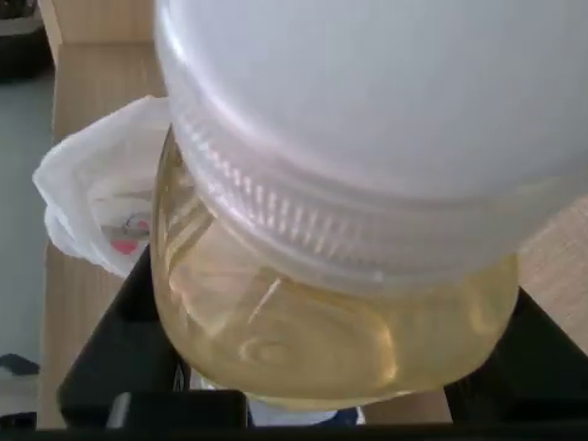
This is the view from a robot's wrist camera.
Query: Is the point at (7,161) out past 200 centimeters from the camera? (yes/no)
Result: no
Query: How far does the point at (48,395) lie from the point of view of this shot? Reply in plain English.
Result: The point at (48,395) has a depth from the camera of 32.2 centimeters.
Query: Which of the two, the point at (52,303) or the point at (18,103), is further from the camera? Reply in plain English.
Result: Out of the point at (52,303) and the point at (18,103), the one further from the camera is the point at (18,103).
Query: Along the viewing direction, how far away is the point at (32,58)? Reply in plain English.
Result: The z-distance from the camera to the point at (32,58) is 154.7 centimeters.
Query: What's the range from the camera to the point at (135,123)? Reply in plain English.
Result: Looking through the camera, the point at (135,123) is about 37.6 centimeters away.
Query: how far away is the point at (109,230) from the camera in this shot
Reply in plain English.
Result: The camera is separated from the point at (109,230) by 37.7 centimeters.
